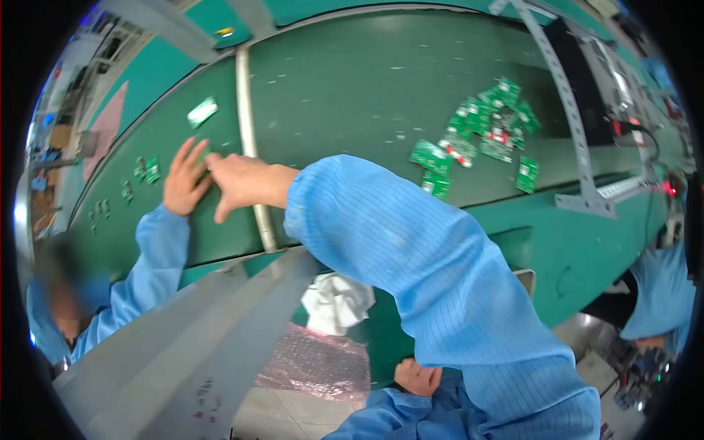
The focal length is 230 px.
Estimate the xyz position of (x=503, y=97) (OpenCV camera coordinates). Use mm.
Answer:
(249, -230, 285)

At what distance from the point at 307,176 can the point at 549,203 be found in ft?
1.373

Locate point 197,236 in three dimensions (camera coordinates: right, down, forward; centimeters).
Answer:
(-30.5, 1.5, 33.8)

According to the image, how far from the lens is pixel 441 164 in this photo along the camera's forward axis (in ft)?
1.021

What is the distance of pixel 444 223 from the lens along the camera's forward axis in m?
0.183

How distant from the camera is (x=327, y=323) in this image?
0.312 meters

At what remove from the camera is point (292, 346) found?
14.72 inches

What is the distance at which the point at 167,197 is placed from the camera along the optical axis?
0.289m

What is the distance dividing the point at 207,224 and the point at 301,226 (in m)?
0.267

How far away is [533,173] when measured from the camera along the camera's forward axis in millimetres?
305

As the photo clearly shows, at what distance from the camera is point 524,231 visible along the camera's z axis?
1.060ft

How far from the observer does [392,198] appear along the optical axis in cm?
19.4

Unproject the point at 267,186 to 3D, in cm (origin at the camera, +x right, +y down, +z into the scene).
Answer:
(-9.8, -4.4, 22.0)

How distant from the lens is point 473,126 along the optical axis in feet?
0.977
